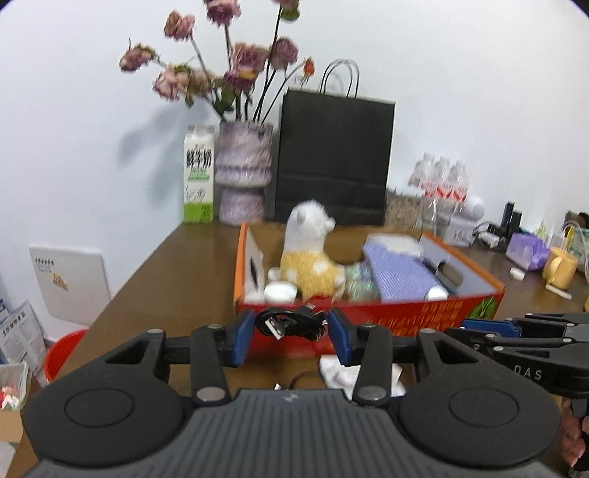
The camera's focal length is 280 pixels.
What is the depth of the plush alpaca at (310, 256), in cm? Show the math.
Physical span ≈ 12.1 cm
Edge pixels: (308, 201), (313, 295)
Apparent span = sqrt((313 - 308)^2 + (295 - 201)^2) = 94 px
Distance from the camera = focal length * physical span / apparent span = 280 * 12.1 / 94 = 36.0 cm
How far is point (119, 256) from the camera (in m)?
0.77
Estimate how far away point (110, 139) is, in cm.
63.8
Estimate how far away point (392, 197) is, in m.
0.63
